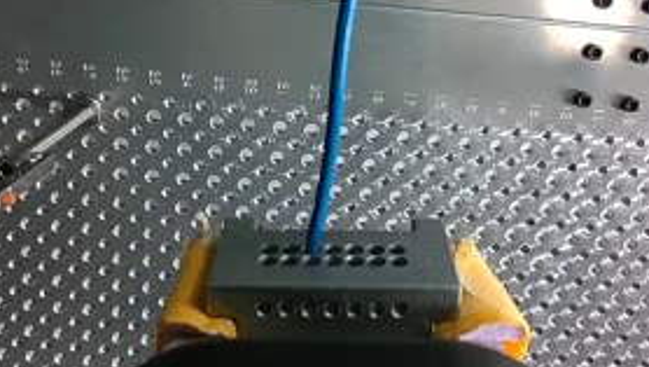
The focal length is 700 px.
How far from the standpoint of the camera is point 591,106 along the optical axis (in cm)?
44.3

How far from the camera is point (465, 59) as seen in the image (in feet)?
1.418

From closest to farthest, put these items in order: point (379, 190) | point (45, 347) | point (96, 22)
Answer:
1. point (96, 22)
2. point (379, 190)
3. point (45, 347)

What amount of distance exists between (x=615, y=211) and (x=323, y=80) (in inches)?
8.33

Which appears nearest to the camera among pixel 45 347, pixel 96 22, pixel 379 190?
pixel 96 22

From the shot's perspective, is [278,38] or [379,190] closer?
[278,38]

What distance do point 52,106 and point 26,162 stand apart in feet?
0.401

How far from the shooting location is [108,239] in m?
0.470

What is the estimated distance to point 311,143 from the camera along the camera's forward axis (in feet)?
1.476

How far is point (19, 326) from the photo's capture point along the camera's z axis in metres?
0.489

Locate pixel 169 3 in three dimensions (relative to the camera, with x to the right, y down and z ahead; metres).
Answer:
(-0.093, -0.108, 0.420)

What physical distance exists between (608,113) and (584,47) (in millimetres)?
46

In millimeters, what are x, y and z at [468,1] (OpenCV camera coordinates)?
(86, -110, 420)

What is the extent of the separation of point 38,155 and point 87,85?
0.358 ft

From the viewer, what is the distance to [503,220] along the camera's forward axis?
47.0 centimetres

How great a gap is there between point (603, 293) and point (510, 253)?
0.072 metres

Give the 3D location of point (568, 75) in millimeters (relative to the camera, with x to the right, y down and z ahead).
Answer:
(152, -67, 436)

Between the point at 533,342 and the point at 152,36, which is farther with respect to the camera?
the point at 533,342

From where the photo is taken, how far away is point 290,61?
432 millimetres

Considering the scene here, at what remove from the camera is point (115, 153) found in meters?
0.450

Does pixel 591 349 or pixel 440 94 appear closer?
pixel 440 94

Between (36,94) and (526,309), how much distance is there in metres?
0.353

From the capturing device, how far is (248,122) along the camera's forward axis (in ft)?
1.460
